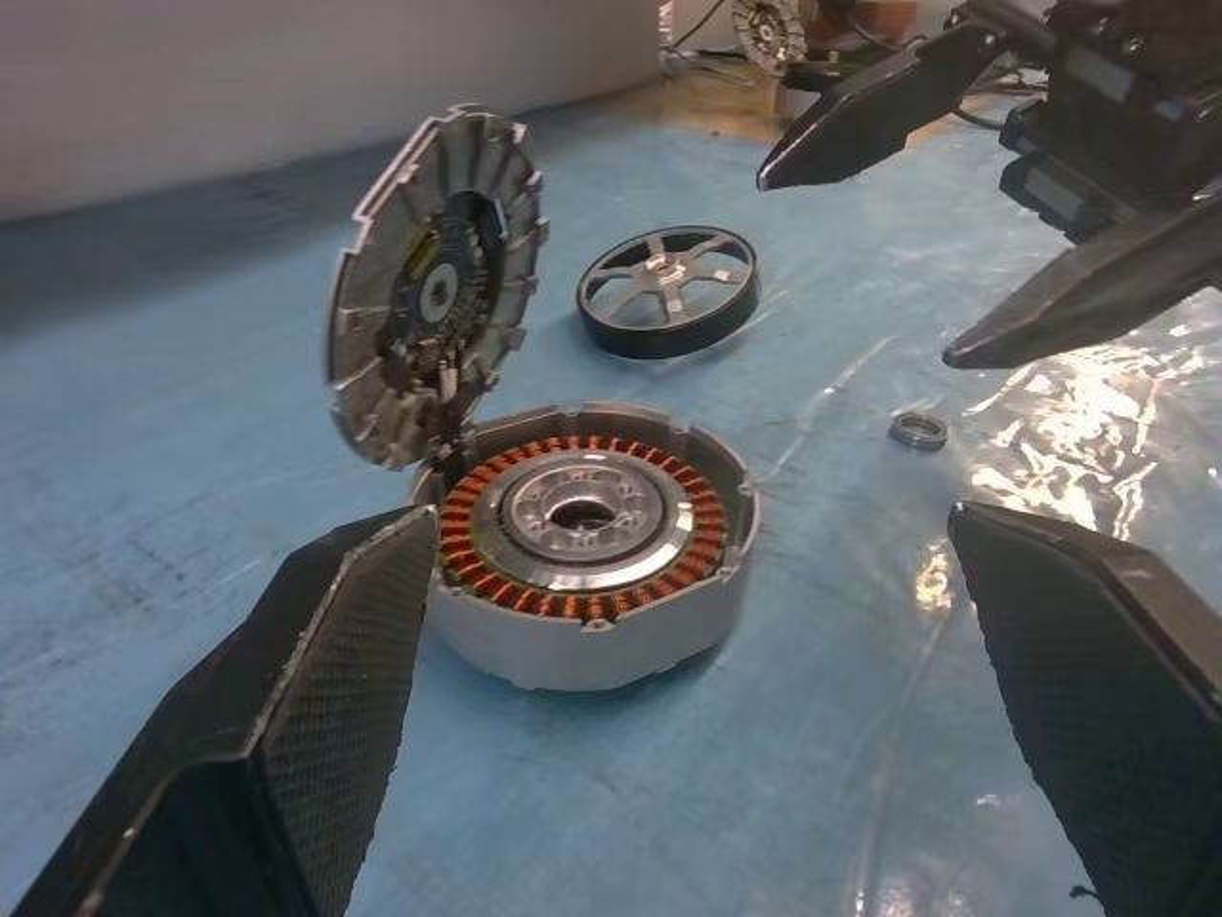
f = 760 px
(1) How wide is the spoked rotor at [667, 289] from the gripper's point of view, in inches? Leave out the unit.
Solution: 3.1
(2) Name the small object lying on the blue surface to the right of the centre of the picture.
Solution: a small metal ring
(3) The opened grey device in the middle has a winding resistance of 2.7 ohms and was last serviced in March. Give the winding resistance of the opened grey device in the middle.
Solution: 2.7 ohms
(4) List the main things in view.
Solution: opened motor with finned cover, spoked wheel, small metal ring, black grippers
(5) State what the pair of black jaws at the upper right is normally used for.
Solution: gripping and picking up objects
